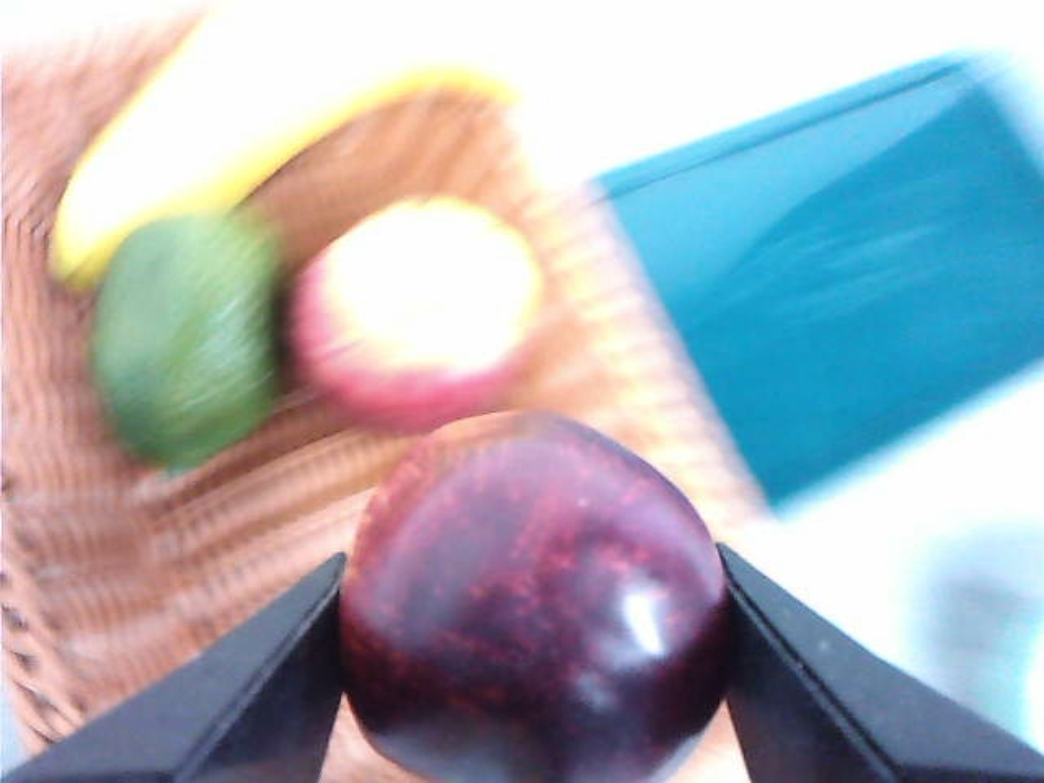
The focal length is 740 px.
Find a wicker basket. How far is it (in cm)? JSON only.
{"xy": [132, 563], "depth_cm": 24.8}
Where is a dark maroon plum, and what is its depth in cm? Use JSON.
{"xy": [534, 610], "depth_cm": 9.5}
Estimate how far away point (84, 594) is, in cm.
22.3
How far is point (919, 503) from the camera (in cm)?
32.7
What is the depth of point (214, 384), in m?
0.233
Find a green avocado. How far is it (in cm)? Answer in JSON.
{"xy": [183, 346], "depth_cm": 22.6}
